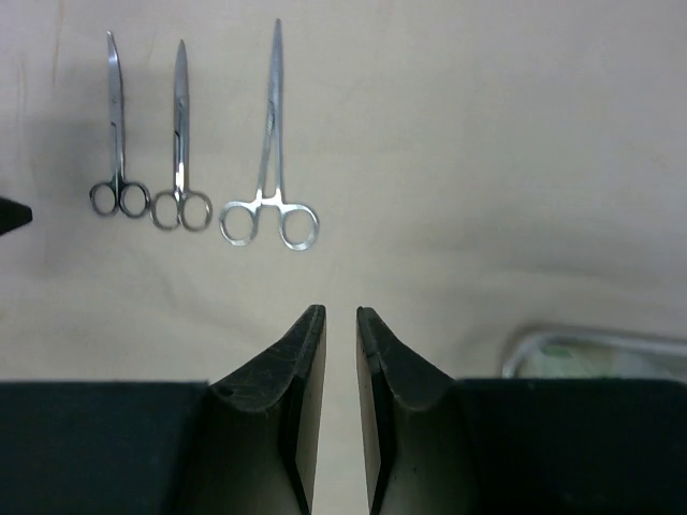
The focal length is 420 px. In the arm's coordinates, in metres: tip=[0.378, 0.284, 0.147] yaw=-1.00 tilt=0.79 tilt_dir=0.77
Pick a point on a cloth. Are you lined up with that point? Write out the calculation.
Cloth: pixel (485, 152)
Where the gripper would land if lowered straight down: (376, 262)
Gap right in the picture: about 0.070 m
Gap up in the picture: about 0.074 m
Picture right, in the arm's axes = (cos(yaw), sin(yaw)) = (cos(-1.00), sin(-1.00)) = (0.540, -0.841)
Picture up, in the arm's axes = (-sin(yaw), cos(yaw)) = (0.841, 0.540)
Move = gap right * picture right + gap up * picture up = 0.070 * (0.540, -0.841) + 0.074 * (0.841, 0.540) = (0.100, -0.019) m
New position = tip + move = (0.378, 0.284) + (0.100, -0.019) = (0.478, 0.265) m
Length of the move = sqrt(0.100^2 + (-0.019)^2) = 0.102 m
Lined up (within 0.02 m)? 0.102 >= 0.02, so no
